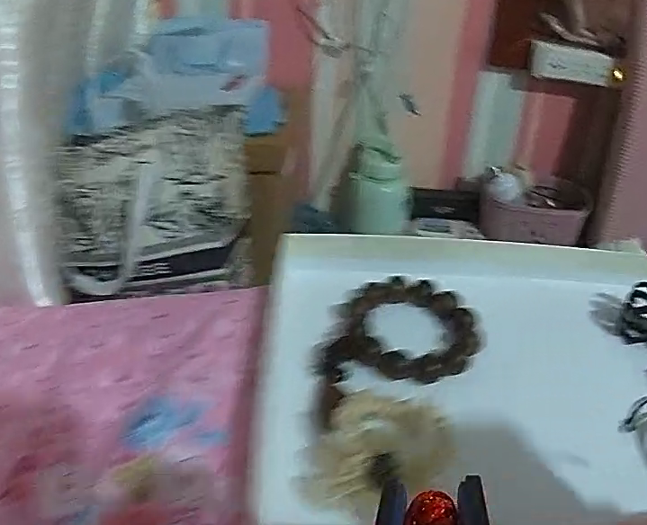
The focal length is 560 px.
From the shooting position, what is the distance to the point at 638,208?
0.90 metres

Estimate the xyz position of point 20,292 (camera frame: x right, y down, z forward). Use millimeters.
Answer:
(-281, 15, 460)

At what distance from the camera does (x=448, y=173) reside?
1.06 metres

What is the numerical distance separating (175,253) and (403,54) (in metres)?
0.55

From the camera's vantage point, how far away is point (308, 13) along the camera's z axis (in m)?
0.89

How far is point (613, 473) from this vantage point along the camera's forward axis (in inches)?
11.11

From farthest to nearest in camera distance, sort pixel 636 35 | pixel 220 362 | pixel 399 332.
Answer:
pixel 636 35
pixel 399 332
pixel 220 362

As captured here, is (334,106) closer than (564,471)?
No

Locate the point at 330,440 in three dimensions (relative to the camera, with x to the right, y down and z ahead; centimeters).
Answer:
(0.3, 9.7, 29.8)

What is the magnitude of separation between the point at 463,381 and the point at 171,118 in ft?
1.53

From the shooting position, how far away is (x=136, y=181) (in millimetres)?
569

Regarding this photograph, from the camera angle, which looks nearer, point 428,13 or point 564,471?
point 564,471

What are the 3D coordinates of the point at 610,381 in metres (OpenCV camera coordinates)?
(0.197, 0.079, 0.341)

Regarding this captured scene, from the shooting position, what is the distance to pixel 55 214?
47.2cm

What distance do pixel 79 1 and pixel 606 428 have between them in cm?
69.7

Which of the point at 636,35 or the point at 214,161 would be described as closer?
the point at 214,161

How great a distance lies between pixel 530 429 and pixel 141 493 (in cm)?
23.1

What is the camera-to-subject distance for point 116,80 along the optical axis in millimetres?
856

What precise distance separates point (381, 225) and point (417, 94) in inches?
9.70

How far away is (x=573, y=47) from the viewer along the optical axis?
2.857ft

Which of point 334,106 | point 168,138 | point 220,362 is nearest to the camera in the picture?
point 220,362

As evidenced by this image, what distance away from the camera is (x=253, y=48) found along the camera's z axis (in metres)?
0.87

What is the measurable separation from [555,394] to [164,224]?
0.45m
